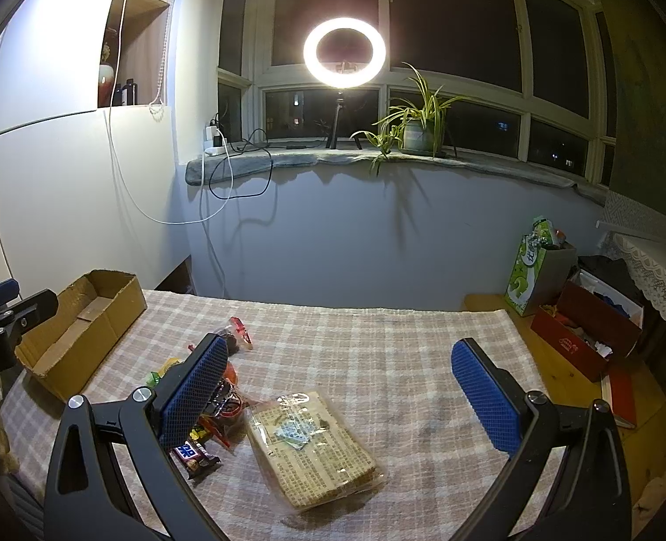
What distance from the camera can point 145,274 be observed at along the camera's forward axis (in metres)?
0.640

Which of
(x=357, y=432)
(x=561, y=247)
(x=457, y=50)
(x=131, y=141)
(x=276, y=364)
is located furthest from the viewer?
(x=457, y=50)

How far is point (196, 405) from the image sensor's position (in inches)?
2.97

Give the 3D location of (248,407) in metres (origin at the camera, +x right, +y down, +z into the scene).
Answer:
(-0.079, 0.128, 0.222)

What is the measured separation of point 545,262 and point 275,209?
828 mm

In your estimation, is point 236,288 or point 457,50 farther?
point 457,50

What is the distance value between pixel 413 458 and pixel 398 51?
160.7cm

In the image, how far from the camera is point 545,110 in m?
1.043

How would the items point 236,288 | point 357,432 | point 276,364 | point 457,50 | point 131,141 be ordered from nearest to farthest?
point 357,432 < point 276,364 < point 131,141 < point 236,288 < point 457,50

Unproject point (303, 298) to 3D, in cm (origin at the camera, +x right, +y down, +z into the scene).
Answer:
(-9.9, 9.5, 91.1)

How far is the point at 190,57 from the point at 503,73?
1581mm

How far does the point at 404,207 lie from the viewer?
2.405 ft

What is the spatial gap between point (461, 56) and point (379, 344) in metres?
1.577

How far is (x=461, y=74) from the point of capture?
42.21 inches

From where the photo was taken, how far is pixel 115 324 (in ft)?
1.026

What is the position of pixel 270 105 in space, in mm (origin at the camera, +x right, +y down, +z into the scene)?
(-360, -926, 1303)

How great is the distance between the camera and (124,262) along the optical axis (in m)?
0.550

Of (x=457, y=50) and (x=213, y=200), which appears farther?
(x=457, y=50)

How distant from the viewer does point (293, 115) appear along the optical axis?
1.331m

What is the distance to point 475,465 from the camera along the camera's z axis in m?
0.180

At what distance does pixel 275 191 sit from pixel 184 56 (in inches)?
23.51

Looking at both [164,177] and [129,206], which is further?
[164,177]

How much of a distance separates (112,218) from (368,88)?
4.302 ft
